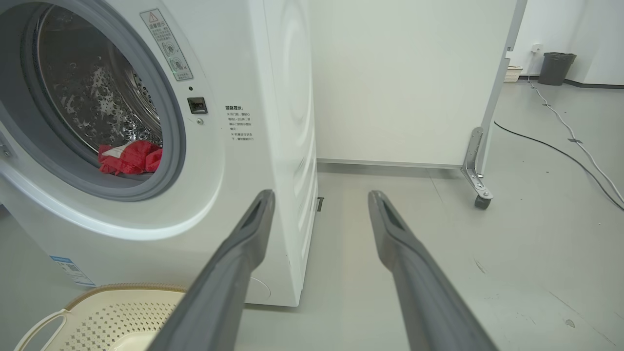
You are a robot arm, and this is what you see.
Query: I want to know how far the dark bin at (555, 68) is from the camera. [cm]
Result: about 212.6 cm
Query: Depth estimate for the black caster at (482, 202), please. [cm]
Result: about 75.9 cm
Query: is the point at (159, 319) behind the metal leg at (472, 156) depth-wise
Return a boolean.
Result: false
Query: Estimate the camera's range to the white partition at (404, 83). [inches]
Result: about 29.6 in
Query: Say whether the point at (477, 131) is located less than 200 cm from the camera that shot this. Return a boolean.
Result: true
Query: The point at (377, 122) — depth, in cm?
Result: about 83.7 cm
